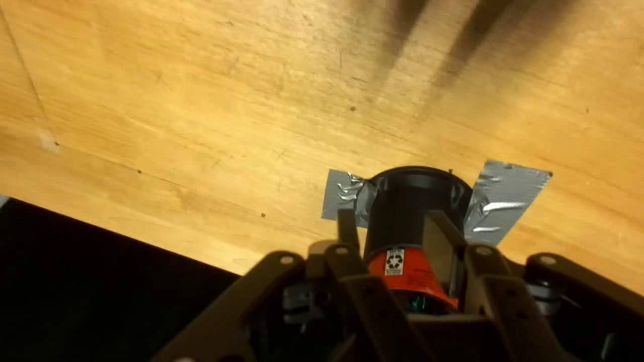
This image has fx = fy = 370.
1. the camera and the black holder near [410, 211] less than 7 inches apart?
No.
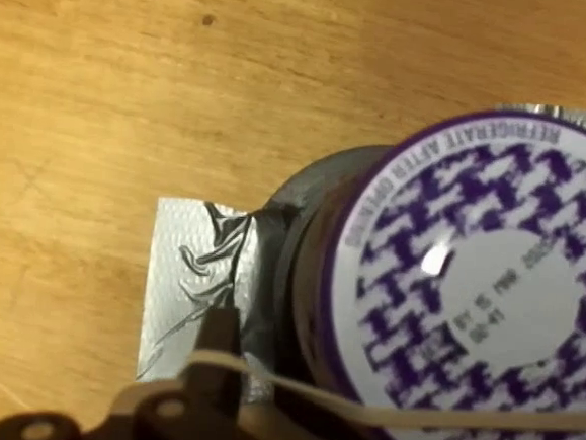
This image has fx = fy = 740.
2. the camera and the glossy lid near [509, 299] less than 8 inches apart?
Yes.
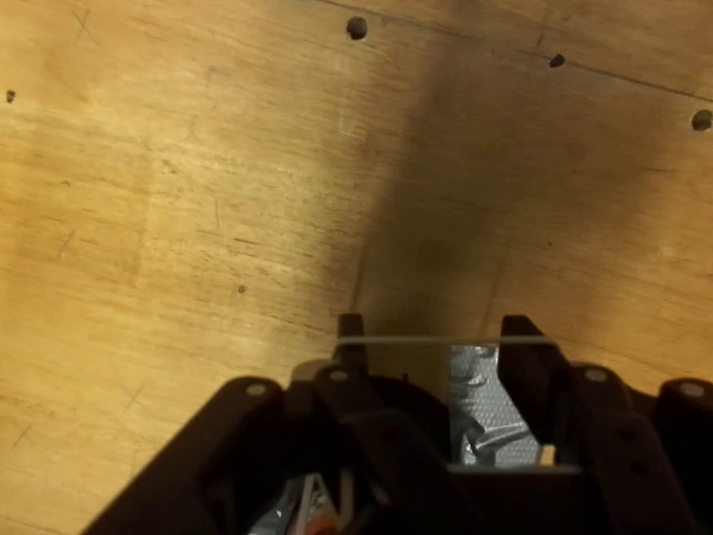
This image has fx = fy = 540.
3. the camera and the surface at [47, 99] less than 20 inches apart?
Yes.
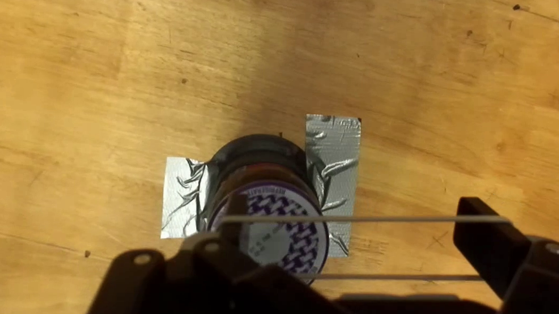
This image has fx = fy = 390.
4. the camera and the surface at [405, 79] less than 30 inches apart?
Yes.
